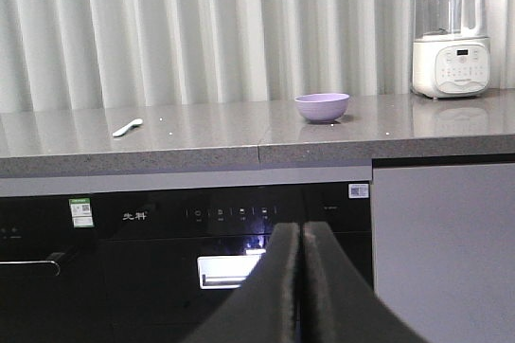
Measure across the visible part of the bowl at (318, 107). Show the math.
Real size ≈ 11.3 cm
Endpoints: (298, 109), (346, 105)
Size in pixels = √((346 - 298)² + (109 - 105)²) = 48 px
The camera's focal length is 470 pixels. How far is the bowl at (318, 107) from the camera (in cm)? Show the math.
Distance = focal length × real size / size in pixels = 470 × 11.3 / 48 = 110.6 cm
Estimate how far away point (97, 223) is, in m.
1.01
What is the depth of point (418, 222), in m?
0.97
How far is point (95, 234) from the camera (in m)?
1.02
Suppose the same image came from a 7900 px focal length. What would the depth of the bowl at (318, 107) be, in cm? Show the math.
Distance = focal length × real size / size in pixels = 7900 × 11.3 / 48 = 1859.8 cm
